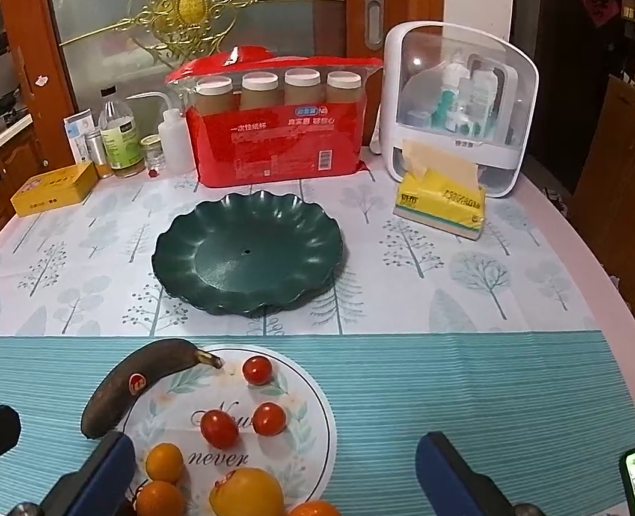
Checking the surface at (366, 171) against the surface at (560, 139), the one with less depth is the surface at (366, 171).
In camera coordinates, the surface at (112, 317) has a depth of 38.8 cm.
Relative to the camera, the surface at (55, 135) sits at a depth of 67.4 cm.
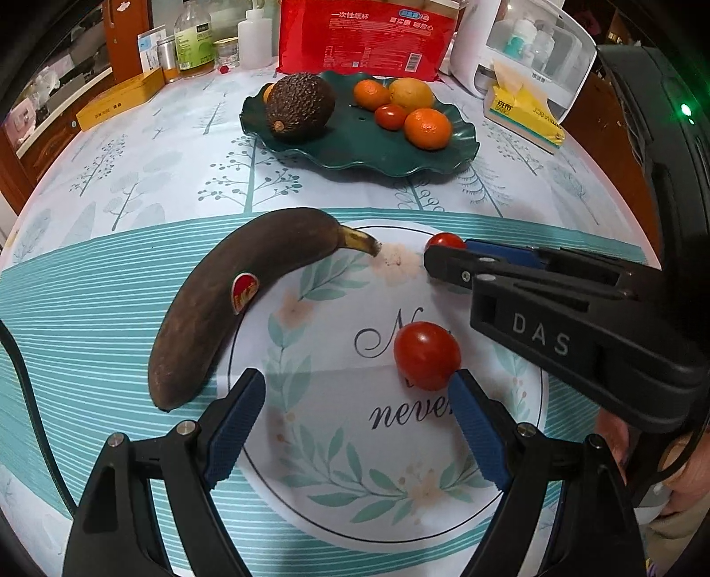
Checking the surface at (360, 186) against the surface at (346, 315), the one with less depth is the surface at (346, 315).
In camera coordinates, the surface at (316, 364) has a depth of 13.6 cm.
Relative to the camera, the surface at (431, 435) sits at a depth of 12.6 cm.
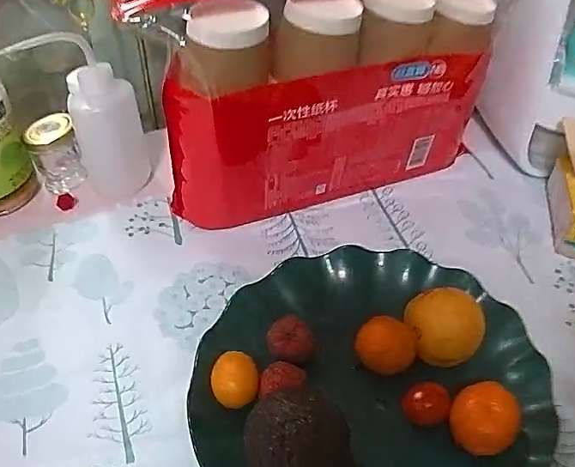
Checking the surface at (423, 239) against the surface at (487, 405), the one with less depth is the surface at (487, 405).
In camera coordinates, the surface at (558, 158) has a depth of 47.3 cm.
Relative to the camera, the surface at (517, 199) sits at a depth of 49.0 cm.
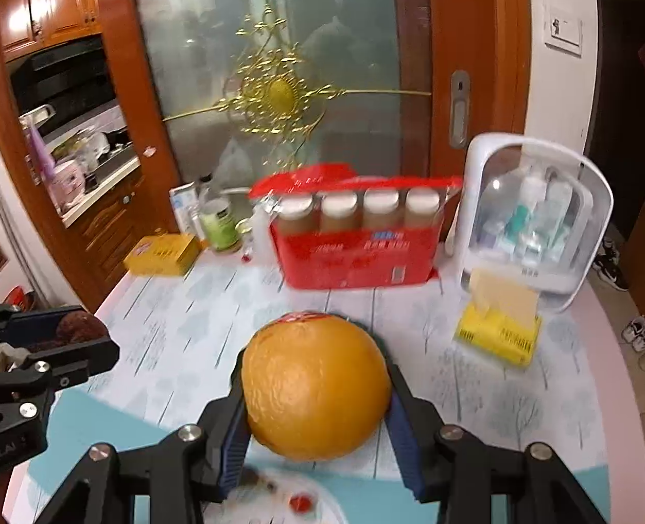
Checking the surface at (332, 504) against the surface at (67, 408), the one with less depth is the surface at (332, 504).
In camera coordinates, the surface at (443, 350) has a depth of 46.5 cm.
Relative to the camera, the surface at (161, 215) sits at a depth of 80.5 cm.
